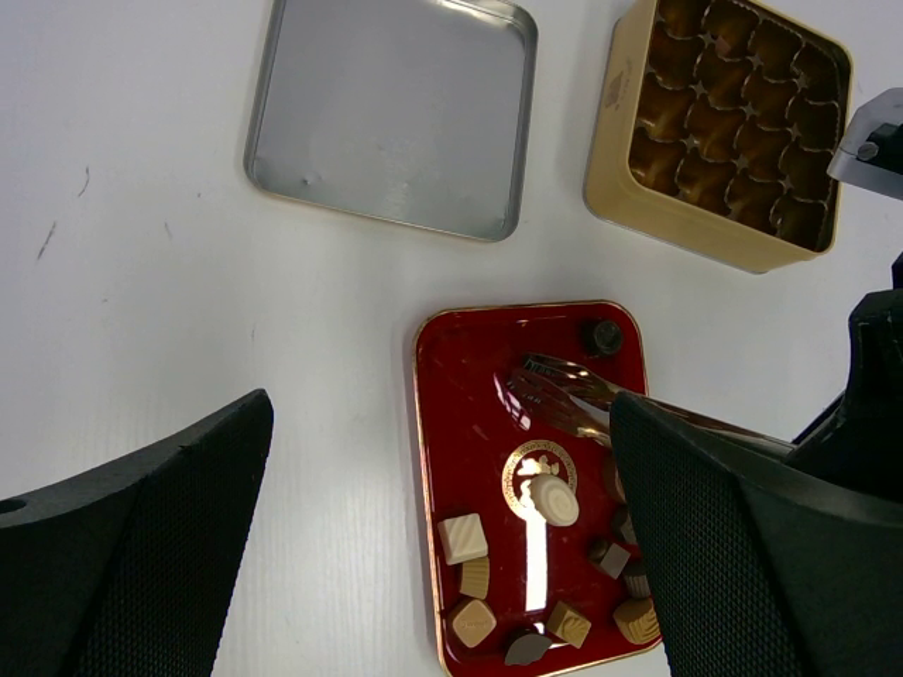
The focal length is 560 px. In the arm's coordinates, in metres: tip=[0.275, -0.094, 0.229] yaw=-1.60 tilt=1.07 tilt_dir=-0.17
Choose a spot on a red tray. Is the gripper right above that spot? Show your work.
Red tray: at (466, 382)
Spot straight below the gripper: (356, 426)
Gap right in the picture ≈ 0.071 m
Gap up in the picture ≈ 0.030 m
Picture right, in the arm's axes = (cos(yaw), sin(yaw)) = (cos(-1.60), sin(-1.60)) = (-0.029, -1.000)
Picture up, in the arm's axes = (-sin(yaw), cos(yaw)) = (1.000, -0.029)
Move = gap right · picture right + gap up · picture up = 0.071 · (-0.029, -1.000) + 0.030 · (1.000, -0.029) = (0.028, -0.072) m
Goal = tip + move = (0.275, -0.094) + (0.028, -0.072) = (0.303, -0.166) m
Length of the move = √(0.028² + (-0.072)²) = 0.077 m
Lined up (within 0.02 m)? 0.077 ≥ 0.02, so no
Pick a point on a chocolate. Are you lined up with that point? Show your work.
Chocolate: at (476, 621)
Spot straight below the gripper: (356, 426)
Gap right in the picture ≈ 0.077 m
Gap up in the picture ≈ -0.121 m
Picture right, in the arm's axes = (cos(yaw), sin(yaw)) = (cos(-1.60), sin(-1.60)) = (-0.029, -1.000)
Picture up, in the arm's axes = (-sin(yaw), cos(yaw)) = (1.000, -0.029)
Move = gap right · picture right + gap up · picture up = 0.077 · (-0.029, -1.000) + (-0.121) · (1.000, -0.029) = (-0.123, -0.073) m
Goal = tip + move = (0.275, -0.094) + (-0.123, -0.073) = (0.152, -0.167) m
Length of the move = √((-0.123)² + (-0.073)²) = 0.143 m
Lined up (within 0.02 m)? 0.143 ≥ 0.02, so no
